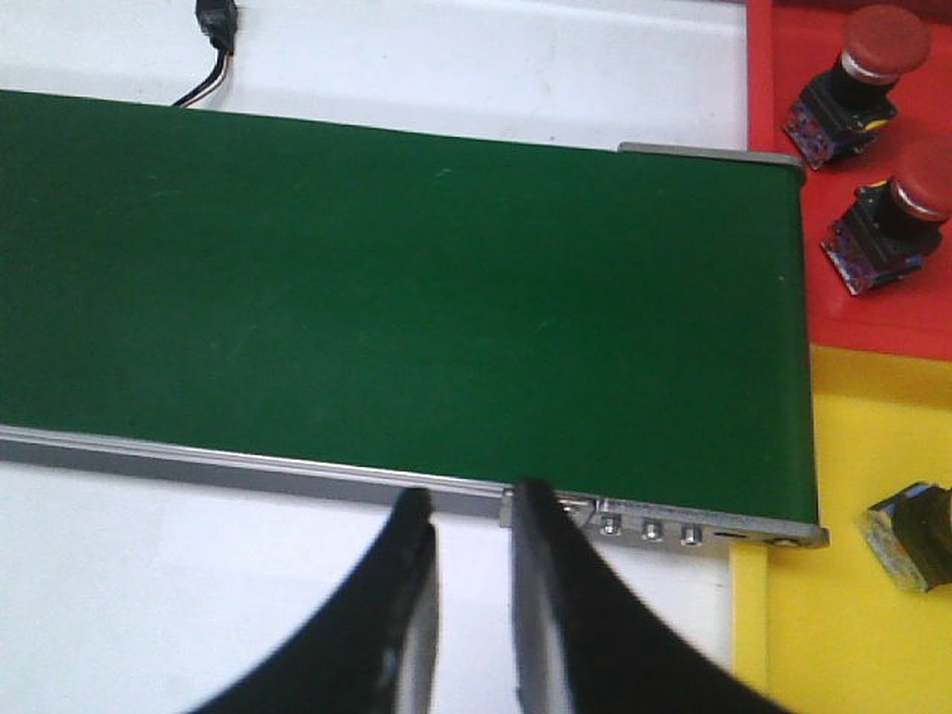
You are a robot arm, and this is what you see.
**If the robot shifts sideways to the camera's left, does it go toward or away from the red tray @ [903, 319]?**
away from

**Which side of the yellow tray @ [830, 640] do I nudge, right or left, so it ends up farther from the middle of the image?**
left

